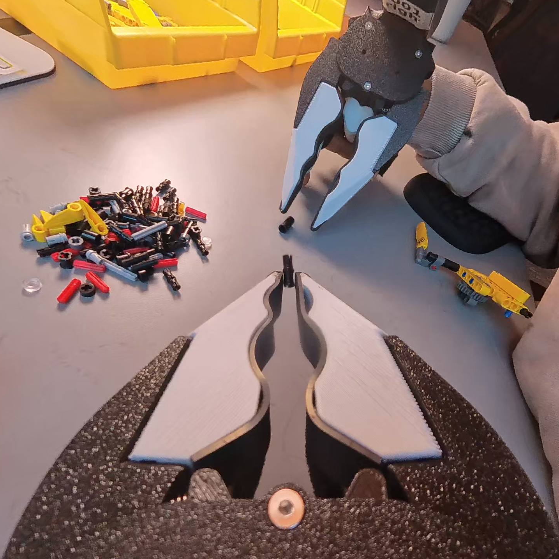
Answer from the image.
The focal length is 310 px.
Tell me if the spot at (336, 394) is farther away than the spot at (138, 73).
nope

Need depth of the spot at (166, 205) from the camera. Reply in plain English.
By my estimate, the spot at (166, 205) is 243 mm from the camera.

How far does the spot at (138, 73) sit from the spot at (166, 205)? Reply in plain English.
The segment joining the spot at (166, 205) and the spot at (138, 73) has a length of 179 mm.

The spot at (90, 87) is how far from the camera? Reply in plain English.
The scene depth at the spot at (90, 87) is 321 mm.

Which one is closer up, the spot at (532, 287) or the spot at (521, 369)? Reply in plain English.
When the spot at (532, 287) and the spot at (521, 369) are compared by distance to the camera, the closer is the spot at (521, 369).

